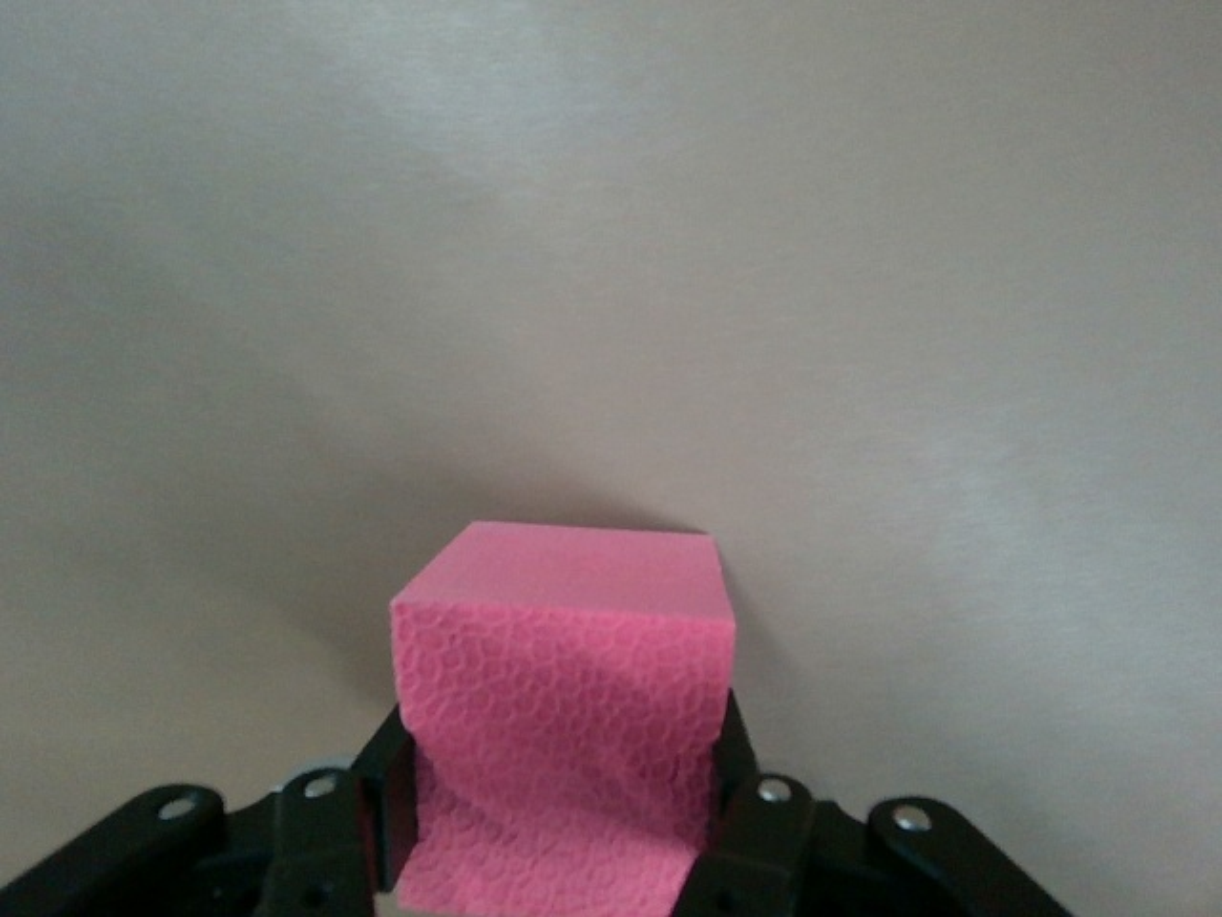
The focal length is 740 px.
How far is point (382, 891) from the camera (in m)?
0.123
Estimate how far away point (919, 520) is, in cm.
17.9
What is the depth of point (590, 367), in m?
0.179
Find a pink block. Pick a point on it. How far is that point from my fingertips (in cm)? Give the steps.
Where the fingertips would meet: pixel (570, 746), depth ≈ 16.4 cm
Pink block: pixel (566, 654), depth ≈ 12.1 cm
Ahead = object depth − fingertip depth = 12.1 − 16.4 = -4.3 cm
Right of the fingertips ≈ 0.2 cm
Down from the fingertips ≈ -3.1 cm
Distance = √(ahead² + right² + down²) = √((-4.3)² + 0.2² + (-3.1)²) = 5.3 cm
